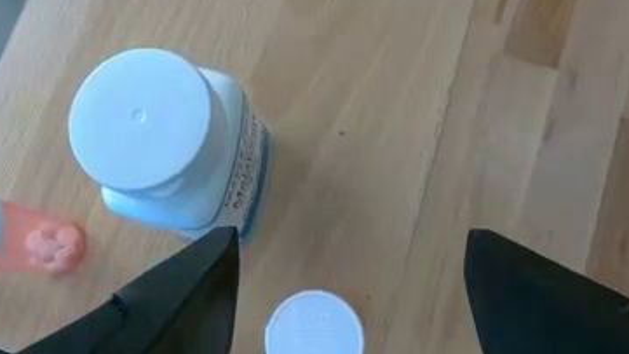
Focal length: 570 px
To move the view from the white jar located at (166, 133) over to the white cap located at (314, 328), should the camera pan right or left?
[A] left [B] right
Answer: [B]
Would shifting the gripper to the right, as the camera sees it, shrink its sideways misalignment with the white jar?
[A] yes [B] no
Answer: [B]
